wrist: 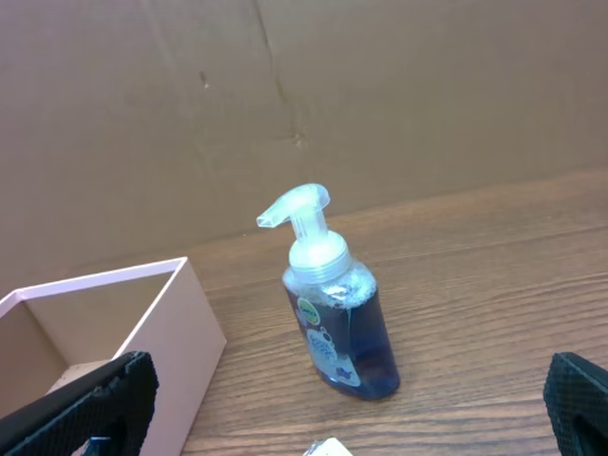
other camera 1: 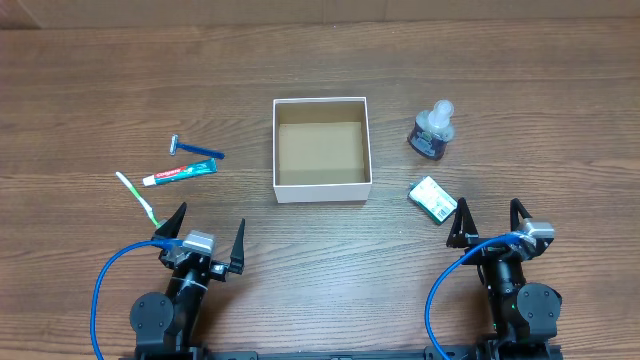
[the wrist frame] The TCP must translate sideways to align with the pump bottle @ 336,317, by 0.7 cm to the left.
